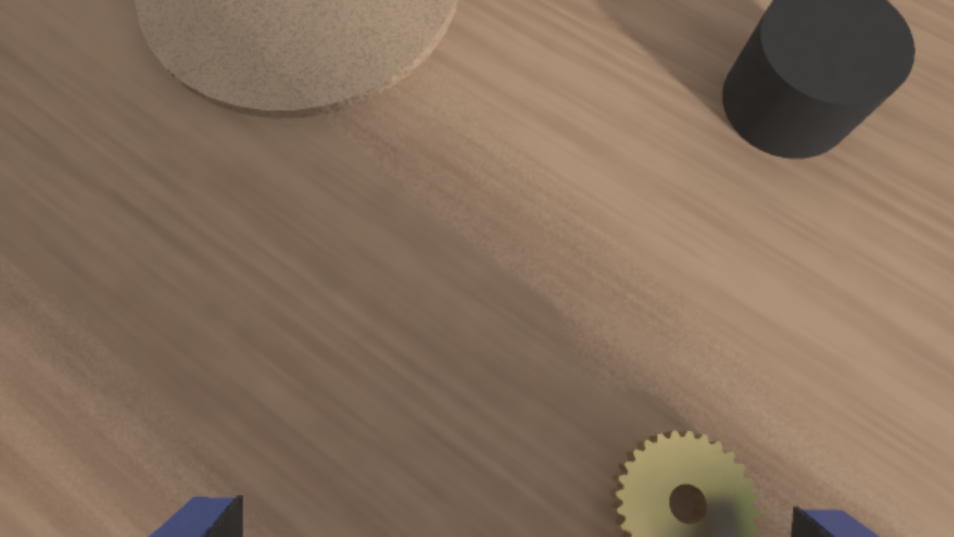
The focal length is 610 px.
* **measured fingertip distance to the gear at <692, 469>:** 4.6 cm
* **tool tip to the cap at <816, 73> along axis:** 4.0 cm
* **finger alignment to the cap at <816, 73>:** right 7.0 cm; up 8.5 cm
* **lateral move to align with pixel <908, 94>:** right 11.0 cm
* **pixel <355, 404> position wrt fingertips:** left 3.5 cm; up 0.8 cm; forward 3.9 cm
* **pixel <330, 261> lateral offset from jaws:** left 4.4 cm
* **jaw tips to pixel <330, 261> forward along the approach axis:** 5.4 cm
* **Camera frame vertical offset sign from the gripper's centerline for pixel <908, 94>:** up
